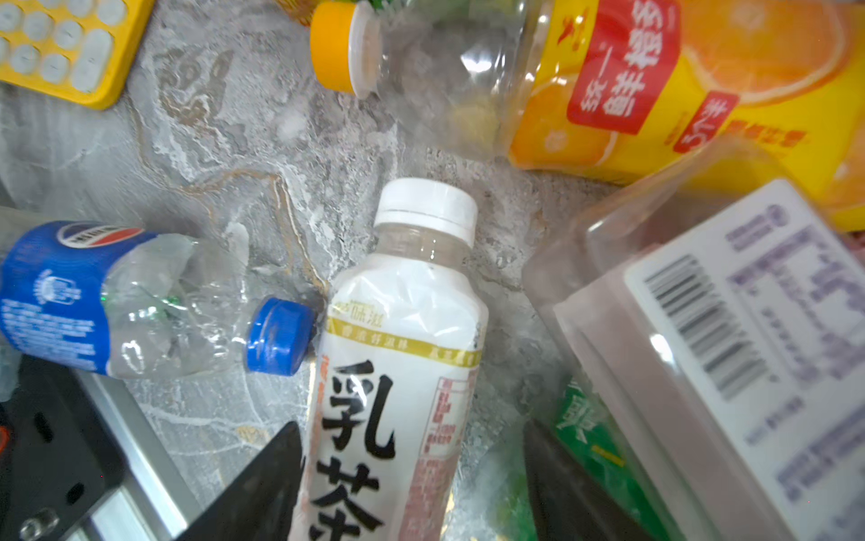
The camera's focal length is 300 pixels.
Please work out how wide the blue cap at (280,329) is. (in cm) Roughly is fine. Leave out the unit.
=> 2
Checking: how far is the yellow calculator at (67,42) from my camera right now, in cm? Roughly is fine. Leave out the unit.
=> 17
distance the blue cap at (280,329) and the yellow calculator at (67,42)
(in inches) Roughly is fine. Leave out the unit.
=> 8
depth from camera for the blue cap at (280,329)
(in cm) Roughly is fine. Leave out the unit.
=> 12
